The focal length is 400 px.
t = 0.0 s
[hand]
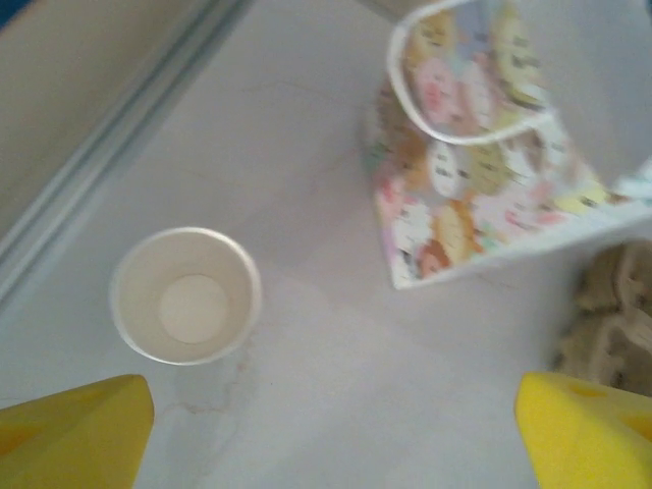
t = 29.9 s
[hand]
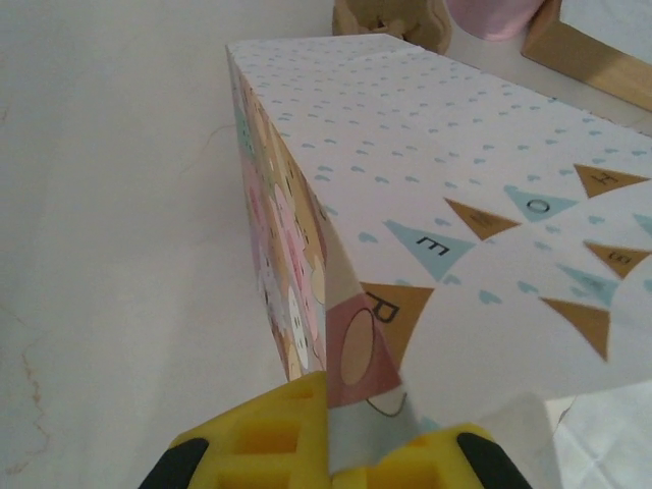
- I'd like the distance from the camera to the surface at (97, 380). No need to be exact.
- about 0.36 m
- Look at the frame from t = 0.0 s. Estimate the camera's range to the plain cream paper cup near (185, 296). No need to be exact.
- about 0.35 m
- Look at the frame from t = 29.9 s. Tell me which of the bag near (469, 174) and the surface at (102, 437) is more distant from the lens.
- the surface at (102, 437)
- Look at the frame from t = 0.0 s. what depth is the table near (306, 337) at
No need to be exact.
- about 0.42 m
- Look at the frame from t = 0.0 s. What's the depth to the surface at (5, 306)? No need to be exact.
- about 0.36 m
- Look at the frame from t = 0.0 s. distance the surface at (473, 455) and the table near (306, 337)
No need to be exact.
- about 0.23 m
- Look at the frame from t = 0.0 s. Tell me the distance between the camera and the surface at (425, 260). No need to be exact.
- about 0.40 m
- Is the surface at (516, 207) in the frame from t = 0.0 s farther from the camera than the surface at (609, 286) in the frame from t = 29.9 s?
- yes
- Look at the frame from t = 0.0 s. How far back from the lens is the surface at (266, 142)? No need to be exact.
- about 0.47 m
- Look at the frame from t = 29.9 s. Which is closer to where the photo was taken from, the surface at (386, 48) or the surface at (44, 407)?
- the surface at (386, 48)
